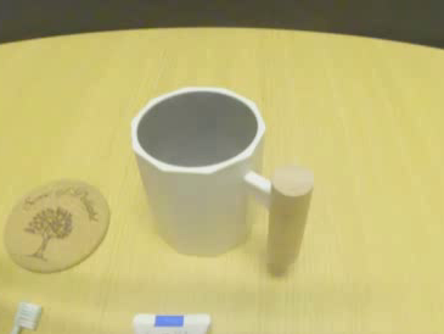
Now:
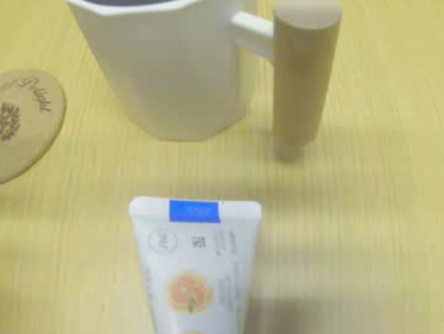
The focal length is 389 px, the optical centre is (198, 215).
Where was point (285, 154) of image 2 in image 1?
[274, 270]
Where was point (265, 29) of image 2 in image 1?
[265, 187]
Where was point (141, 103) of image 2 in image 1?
[174, 227]
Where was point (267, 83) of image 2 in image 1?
[264, 220]
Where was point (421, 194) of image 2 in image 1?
[377, 298]
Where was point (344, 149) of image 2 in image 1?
[319, 264]
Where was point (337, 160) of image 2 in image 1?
[313, 273]
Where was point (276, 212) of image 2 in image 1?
[264, 313]
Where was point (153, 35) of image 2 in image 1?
[191, 189]
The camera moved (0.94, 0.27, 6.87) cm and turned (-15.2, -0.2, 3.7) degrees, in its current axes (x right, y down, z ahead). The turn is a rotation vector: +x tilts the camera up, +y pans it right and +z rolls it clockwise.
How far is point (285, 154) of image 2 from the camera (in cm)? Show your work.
Same point in image 1: (274, 270)
Lens distortion: too large to triangulate
Estimated depth ~ 19.0 cm
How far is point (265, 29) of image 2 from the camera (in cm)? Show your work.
Same point in image 1: (265, 187)
Lens distortion: too large to triangulate
Estimated depth ~ 12.0 cm
